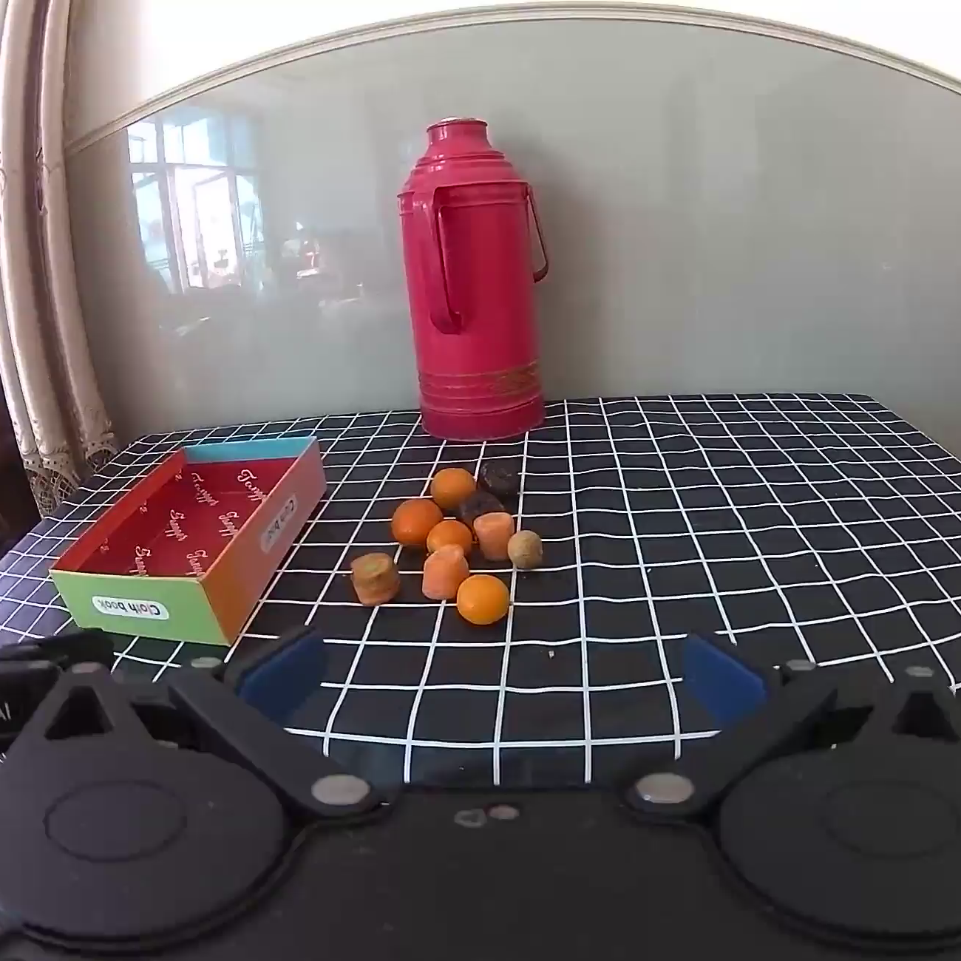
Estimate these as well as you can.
Someone mistakenly called the bigger of these two the smaller one. Which did they call smaller, the orange at (483, 599) or the red thermos flask?
[A] the red thermos flask
[B] the orange
-> A
If one were laid flat on top of the other, which could completely hide the other from above, the orange at (483, 599) or the red thermos flask?
[A] the orange
[B] the red thermos flask
-> B
If the camera's near clipping plane were pushed steadily outward, which of the red thermos flask or the orange at (483, 599) would get clipped first?
[A] the orange
[B] the red thermos flask
-> A
Is it correct to say that the red thermos flask sits farther from the camera than the orange at (483, 599)?
[A] yes
[B] no
-> A
Tearing strips off a print of this image starting at its top, which of the red thermos flask or the orange at (483, 599) is torn away first?
[A] the red thermos flask
[B] the orange
-> A
